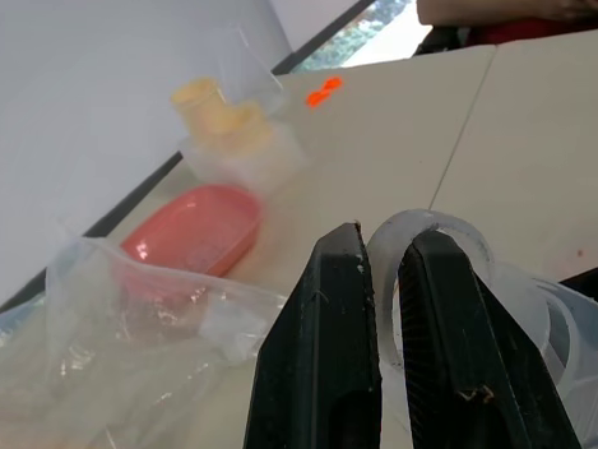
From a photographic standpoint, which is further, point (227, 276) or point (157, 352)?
point (227, 276)

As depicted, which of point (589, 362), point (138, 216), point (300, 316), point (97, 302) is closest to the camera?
point (300, 316)

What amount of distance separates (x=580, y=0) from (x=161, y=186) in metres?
0.733

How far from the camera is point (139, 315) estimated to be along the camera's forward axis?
16.10 inches

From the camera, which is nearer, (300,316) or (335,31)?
(300,316)

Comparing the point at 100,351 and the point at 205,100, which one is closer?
the point at 100,351

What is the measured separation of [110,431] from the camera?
1.105ft

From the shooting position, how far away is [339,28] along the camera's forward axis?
1158 mm

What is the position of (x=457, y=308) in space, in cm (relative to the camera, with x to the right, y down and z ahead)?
(2.2, 1.1, 6.8)

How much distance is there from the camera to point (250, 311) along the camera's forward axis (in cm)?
36.8

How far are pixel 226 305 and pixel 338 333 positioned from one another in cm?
31.6

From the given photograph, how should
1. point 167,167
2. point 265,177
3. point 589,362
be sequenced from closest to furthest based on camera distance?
1. point 589,362
2. point 265,177
3. point 167,167

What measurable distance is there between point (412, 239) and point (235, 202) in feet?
1.388

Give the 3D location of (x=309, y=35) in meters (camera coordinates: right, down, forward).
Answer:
(0.022, -0.416, 1.079)

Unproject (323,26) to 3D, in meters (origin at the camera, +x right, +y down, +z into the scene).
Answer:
(0.055, -0.449, 1.110)

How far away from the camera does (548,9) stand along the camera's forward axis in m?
0.839

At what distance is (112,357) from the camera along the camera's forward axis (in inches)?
15.36

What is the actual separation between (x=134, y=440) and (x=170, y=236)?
210 millimetres

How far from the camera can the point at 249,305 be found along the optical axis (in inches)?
14.53

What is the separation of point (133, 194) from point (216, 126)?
31.3 cm

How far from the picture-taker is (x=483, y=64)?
583 mm

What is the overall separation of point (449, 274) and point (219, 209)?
44.6 cm

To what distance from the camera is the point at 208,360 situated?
1.211 feet
